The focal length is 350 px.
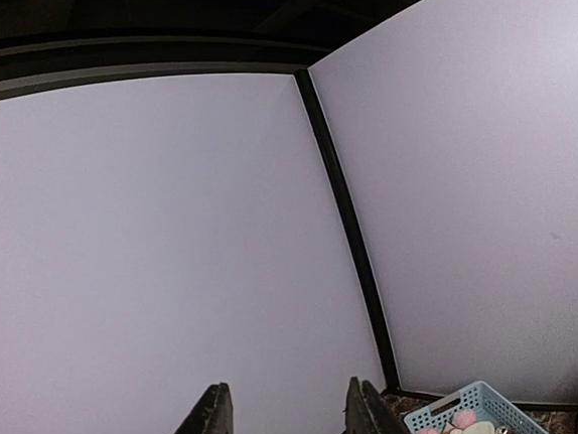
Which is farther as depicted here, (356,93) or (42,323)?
(356,93)

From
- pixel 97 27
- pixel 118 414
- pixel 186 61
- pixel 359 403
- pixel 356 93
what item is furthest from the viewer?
pixel 186 61

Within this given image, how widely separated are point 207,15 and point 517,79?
2702mm

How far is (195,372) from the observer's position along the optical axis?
582 millimetres

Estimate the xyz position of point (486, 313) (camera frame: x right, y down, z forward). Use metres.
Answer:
(0.463, 0.225, 0.695)

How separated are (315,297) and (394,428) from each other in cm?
75.8

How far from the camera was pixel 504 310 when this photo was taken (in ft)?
2.165

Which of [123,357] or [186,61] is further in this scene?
[186,61]

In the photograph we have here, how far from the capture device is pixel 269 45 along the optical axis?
9.543 ft

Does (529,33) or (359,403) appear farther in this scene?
(529,33)

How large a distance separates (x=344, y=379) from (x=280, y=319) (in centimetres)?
27.7

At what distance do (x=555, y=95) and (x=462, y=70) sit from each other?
199 millimetres

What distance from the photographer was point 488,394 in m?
0.617

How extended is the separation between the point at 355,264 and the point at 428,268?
20.5cm

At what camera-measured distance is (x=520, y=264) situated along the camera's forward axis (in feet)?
2.025

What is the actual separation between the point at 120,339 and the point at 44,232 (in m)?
0.217

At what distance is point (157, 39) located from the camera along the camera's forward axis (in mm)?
2198

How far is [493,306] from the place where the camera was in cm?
68.0

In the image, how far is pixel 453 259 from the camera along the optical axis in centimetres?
73.5

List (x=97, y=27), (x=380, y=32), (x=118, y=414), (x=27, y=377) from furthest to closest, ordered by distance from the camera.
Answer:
(x=97, y=27)
(x=380, y=32)
(x=118, y=414)
(x=27, y=377)

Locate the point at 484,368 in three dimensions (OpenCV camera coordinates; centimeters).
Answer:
(49.8, 38.2, 72.1)

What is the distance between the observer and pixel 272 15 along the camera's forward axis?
2.692 m

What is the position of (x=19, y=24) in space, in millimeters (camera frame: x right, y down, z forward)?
(-1824, -1309, 1580)
